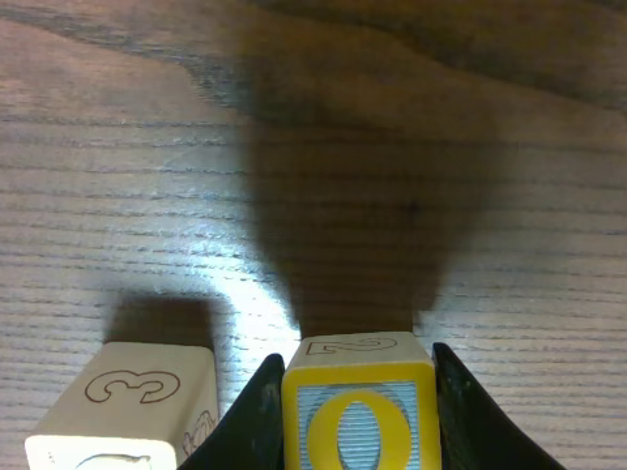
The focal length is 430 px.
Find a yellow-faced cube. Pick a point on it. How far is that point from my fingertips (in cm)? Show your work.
Where the fingertips would meet: pixel (346, 388), depth ≈ 9.5 cm
Yellow-faced cube: pixel (358, 383), depth ≈ 8.0 cm
Ahead = object depth − fingertip depth = 8.0 − 9.5 = -1.5 cm
Right of the fingertips ≈ 0.2 cm
Down from the fingertips ≈ -0.6 cm
Total distance = √(ahead² + right² + down²) = √((-1.5)² + 0.2² + (-0.6)²) = 1.6 cm
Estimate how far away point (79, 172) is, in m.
0.09
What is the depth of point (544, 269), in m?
0.10
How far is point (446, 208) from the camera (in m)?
0.10
